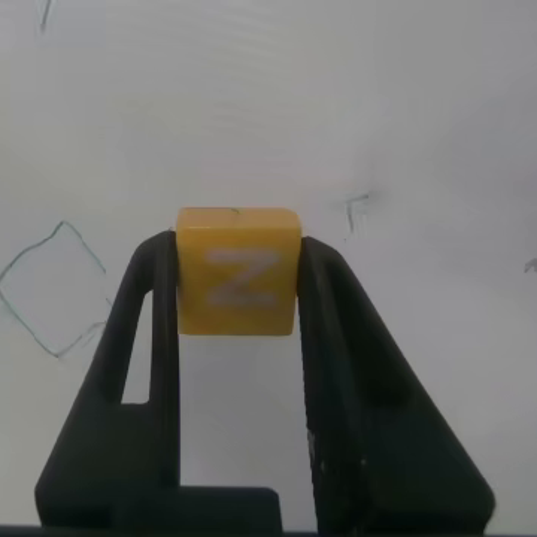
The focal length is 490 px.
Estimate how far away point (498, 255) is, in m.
0.226
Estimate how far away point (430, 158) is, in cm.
20.8
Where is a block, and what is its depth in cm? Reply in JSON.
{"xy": [239, 243], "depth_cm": 11.8}
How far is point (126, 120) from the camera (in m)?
0.196
